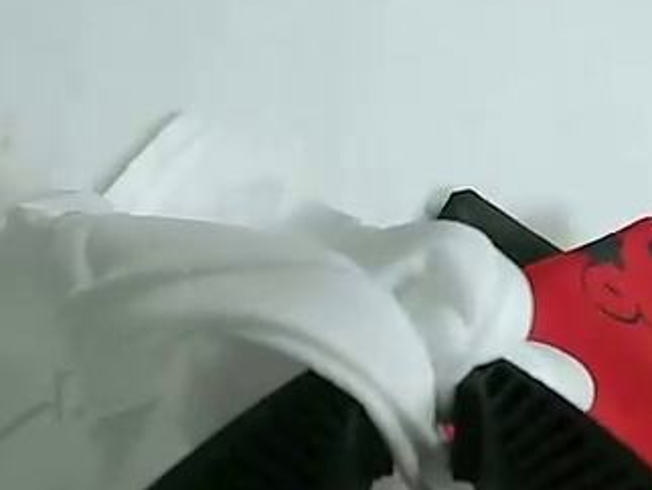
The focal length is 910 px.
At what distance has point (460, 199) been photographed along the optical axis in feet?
1.229

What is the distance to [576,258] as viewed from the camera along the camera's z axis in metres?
0.325

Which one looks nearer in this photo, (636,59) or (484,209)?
(484,209)

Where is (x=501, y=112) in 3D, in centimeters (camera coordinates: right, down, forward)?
(7.8, -6.0, 40.4)

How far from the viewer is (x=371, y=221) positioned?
14.82 inches

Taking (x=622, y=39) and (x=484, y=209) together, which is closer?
(x=484, y=209)

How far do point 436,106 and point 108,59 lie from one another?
0.441ft

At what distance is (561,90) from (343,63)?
0.339 ft

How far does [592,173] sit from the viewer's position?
1.325ft

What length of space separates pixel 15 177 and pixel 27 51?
52 mm

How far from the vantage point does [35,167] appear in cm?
35.9

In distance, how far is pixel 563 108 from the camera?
411 millimetres

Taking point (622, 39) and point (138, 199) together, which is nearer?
point (138, 199)

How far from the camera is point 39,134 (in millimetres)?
364

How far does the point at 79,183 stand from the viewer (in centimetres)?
36.0

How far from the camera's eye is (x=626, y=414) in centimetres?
30.2

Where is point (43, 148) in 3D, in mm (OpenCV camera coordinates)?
(-103, -36, 362)

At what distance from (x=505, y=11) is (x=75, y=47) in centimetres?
18.8

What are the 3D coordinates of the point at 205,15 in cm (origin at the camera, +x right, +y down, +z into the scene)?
(-4.9, -9.5, 39.1)

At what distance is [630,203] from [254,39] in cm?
18.2
